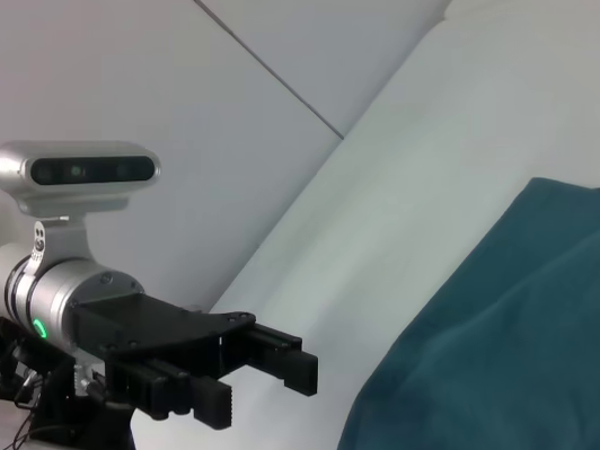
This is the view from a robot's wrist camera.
Using depth, how far is the spot at pixel x=27, y=51 from the spot at pixel x=181, y=102? -> 15.8 cm.
Estimate the distance from the camera to the spot at pixel x=557, y=422. -> 28.9 cm.
What depth would a depth sensor at the camera report for the spot at pixel x=457, y=275? -> 41.0 cm.
Is the camera more than 31 cm away from the spot at pixel x=181, y=102? Return a boolean. -> True
farther from camera: the spot at pixel x=27, y=51 than the spot at pixel x=411, y=266? Return a boolean. -> True
